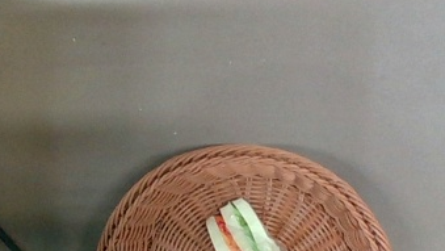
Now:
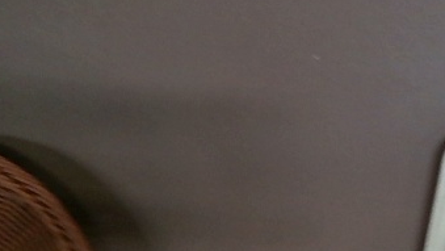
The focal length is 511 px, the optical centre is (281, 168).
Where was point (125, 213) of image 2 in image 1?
[385, 201]
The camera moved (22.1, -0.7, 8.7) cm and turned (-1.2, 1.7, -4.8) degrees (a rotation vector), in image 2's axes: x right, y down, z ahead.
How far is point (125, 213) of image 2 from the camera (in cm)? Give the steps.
Same point in image 1: (385, 201)
Lens distortion: small
Corrected for the turn = (385, 201) rotated by (1.2, -1.7, 4.8) degrees = (367, 198)
Parallax in x = 367 - 125 = 242 px
Pixels from centre = 367 - 281 = 86 px
Depth = (focal length × move right - pixels from centre × move ahead) / parallax = (511 × 22.1 - 86 × 8.7) / 242 = (11293.1 - 748.2) / 242 = 10544.9 / 242 = 43.6 cm
